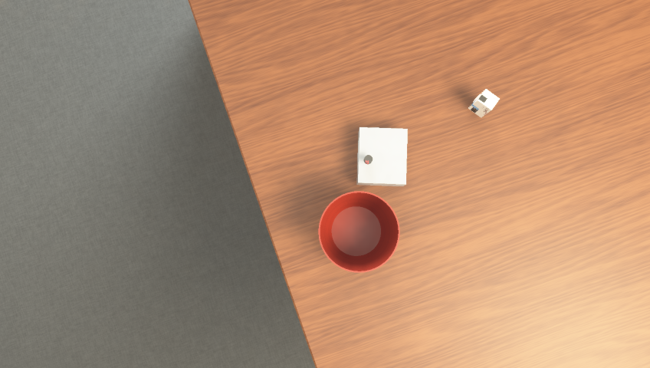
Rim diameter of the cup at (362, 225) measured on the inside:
8.3 centimeters
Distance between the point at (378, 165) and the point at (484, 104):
13.6 centimeters
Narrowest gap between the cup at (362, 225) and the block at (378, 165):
1.6 centimeters
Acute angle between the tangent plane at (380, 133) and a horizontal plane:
0°
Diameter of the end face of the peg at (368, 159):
1.0 centimeters
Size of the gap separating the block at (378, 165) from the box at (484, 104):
8.2 centimeters
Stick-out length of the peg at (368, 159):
1.2 centimeters
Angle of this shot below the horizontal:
86°
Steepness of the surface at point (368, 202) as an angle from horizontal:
77°
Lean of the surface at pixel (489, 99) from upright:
90°
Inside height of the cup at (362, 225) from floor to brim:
8.2 centimeters
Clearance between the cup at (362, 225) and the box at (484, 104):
15.7 centimeters
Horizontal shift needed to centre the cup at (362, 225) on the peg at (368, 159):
8.2 centimeters
